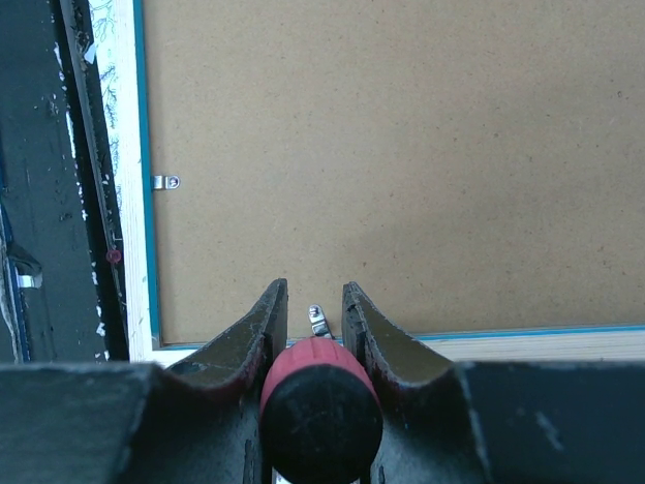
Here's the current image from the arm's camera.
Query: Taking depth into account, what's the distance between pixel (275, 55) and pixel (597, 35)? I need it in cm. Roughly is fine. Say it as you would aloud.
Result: sixteen centimetres
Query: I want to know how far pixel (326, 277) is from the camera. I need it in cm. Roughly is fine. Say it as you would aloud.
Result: twenty-two centimetres
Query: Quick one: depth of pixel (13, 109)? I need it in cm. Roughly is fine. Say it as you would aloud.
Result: twenty-seven centimetres
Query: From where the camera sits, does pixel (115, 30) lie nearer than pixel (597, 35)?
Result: no
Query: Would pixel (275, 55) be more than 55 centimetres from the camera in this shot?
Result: no
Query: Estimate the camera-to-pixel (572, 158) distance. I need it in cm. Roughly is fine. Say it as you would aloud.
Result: twenty centimetres
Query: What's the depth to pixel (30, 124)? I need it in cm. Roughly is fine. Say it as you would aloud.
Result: twenty-seven centimetres
